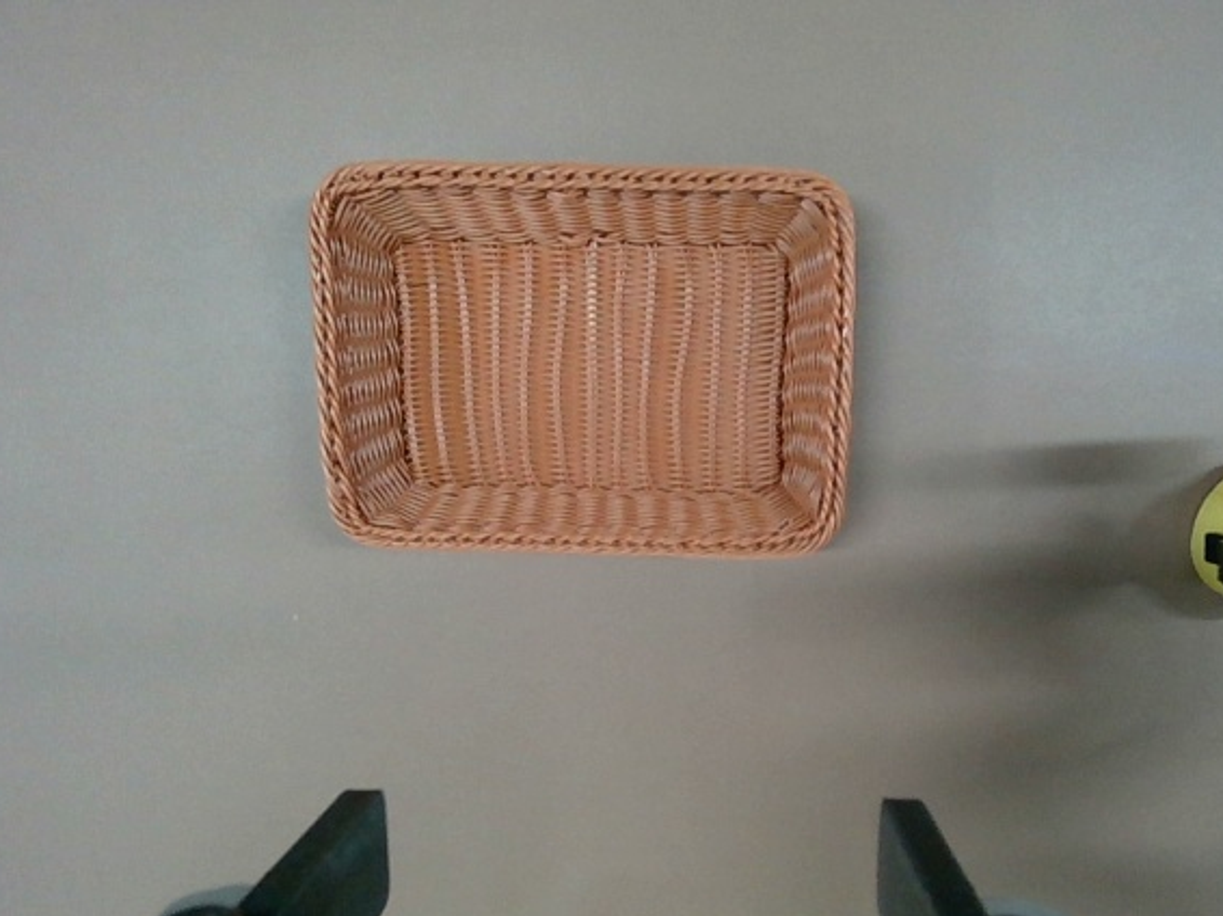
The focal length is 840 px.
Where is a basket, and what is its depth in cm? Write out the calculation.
Position in the image: (578, 357)
Edges: (317, 353), (849, 364)
Span in pixels = √((849 − 317)² + (364 − 353)²) = 532 px
Actual span ≈ 34.5 cm
Depth = focal length × actual span ÷ span in pixels = 840 × 34.5 ÷ 532 = 54.5 cm
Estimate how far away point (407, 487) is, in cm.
60.6
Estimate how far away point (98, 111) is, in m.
0.57
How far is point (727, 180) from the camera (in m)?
0.52
